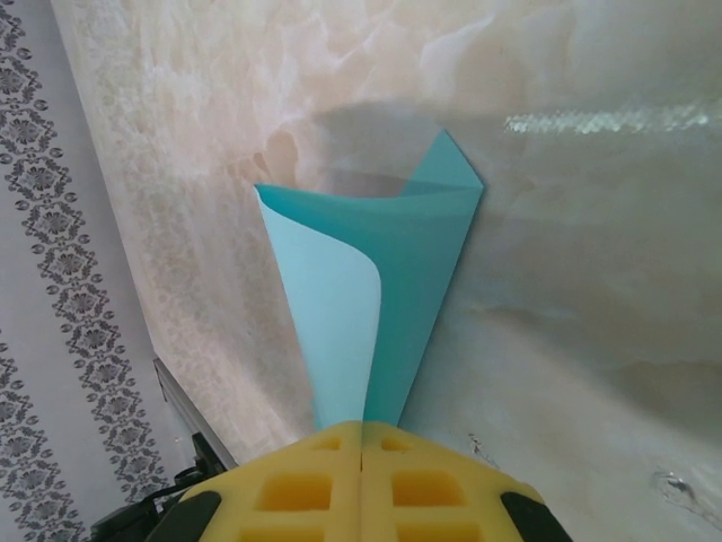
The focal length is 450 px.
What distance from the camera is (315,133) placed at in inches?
6.08

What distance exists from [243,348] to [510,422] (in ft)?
0.68

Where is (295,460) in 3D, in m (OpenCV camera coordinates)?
(-0.011, 0.030, 0.073)

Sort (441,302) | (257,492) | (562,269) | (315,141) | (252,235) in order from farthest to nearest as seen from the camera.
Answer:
(252,235)
(315,141)
(441,302)
(562,269)
(257,492)

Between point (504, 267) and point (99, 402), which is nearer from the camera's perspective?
point (504, 267)

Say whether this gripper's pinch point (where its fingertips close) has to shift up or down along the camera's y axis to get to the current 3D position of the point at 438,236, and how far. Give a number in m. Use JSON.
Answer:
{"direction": "up", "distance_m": 0.045}

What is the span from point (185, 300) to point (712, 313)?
38.0cm

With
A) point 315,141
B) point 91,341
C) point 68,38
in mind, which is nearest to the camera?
point 315,141

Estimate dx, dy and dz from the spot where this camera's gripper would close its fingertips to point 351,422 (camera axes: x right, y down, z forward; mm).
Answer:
(-3, -6, -5)

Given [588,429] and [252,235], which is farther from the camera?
[252,235]

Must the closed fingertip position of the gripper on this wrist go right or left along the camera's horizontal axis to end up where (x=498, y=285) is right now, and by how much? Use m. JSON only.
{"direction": "right", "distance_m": 0.033}

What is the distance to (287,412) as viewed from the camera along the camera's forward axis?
25.7cm

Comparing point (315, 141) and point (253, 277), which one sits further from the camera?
point (253, 277)

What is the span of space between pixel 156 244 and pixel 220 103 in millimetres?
252

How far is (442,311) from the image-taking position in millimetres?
128

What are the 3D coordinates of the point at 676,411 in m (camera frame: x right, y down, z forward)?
(0.060, 0.026, 0.083)

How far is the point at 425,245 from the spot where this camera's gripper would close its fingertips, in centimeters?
4.7

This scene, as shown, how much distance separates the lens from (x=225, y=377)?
0.35 meters

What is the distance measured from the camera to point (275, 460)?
7.3 centimetres

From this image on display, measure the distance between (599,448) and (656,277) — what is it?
4.3 centimetres

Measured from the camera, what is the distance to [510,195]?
0.327 ft

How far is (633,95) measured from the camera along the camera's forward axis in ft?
0.25

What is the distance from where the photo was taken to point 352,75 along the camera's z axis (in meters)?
0.13

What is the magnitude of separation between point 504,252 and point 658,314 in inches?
1.34

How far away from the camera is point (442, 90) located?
0.349 feet

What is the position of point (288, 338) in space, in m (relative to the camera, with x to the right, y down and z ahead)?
(-0.037, 0.031, 0.225)

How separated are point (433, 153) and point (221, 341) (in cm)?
26.0
